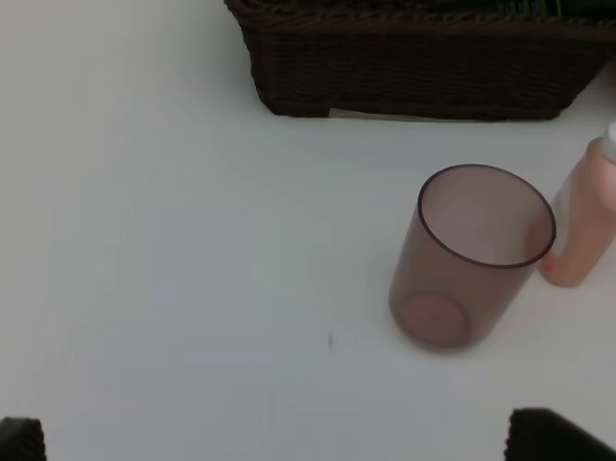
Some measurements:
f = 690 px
Prompt: Which way would a fan aimed from the pink white-capped bottle at (584, 205) at the mauve cup push the air, right or left as seen by the camera?
Response: left

Prompt: If the robot turned its wrist camera as little as possible so that the mauve cup ended up dead centre, would it turn right or left?
Response: right

Prompt: Which side should I shove the pink white-capped bottle at (584, 205) from, left or right, so it slides out of the frame across the more distant side edge?
Response: right

